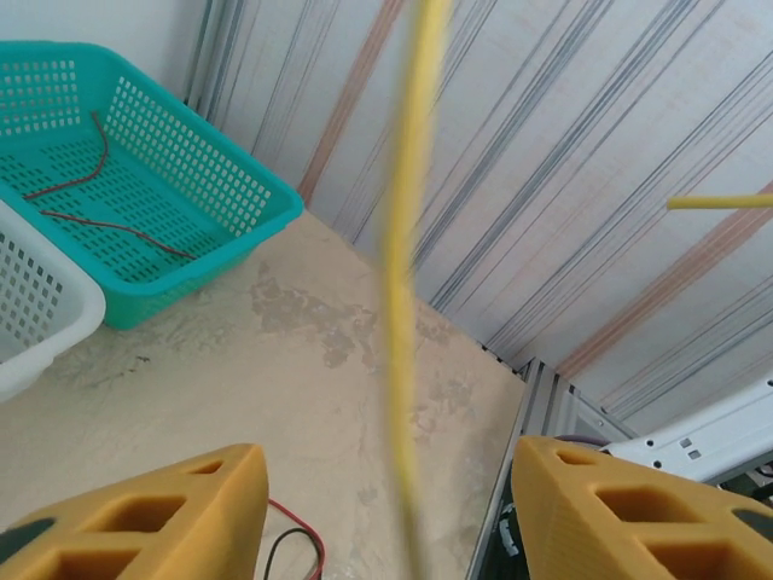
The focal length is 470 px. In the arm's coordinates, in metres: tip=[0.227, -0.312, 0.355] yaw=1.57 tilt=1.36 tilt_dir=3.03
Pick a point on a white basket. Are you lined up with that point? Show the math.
White basket: pixel (52, 305)
Spot straight below the gripper: below the image
Offset right in the image ≈ -0.160 m
Offset up in the image ≈ 0.219 m
Image right, in the arm's axes = (cos(yaw), sin(yaw)) = (cos(1.57), sin(1.57)) = (0.001, 1.000)
Image up, in the arm's axes = (-sin(yaw), cos(yaw)) = (-1.000, 0.001)
Move = offset right · image right + offset up · image up = -0.160 · (0.001, 1.000) + 0.219 · (-1.000, 0.001) = (-0.219, -0.160) m
Target = tip + move = (0.227, -0.312) + (-0.219, -0.160) = (0.008, -0.472) m
Length of the move = √((-0.219)² + (-0.160)²) = 0.271 m
Lined up (within 0.02 m)? 0.271 ≥ 0.02, so no
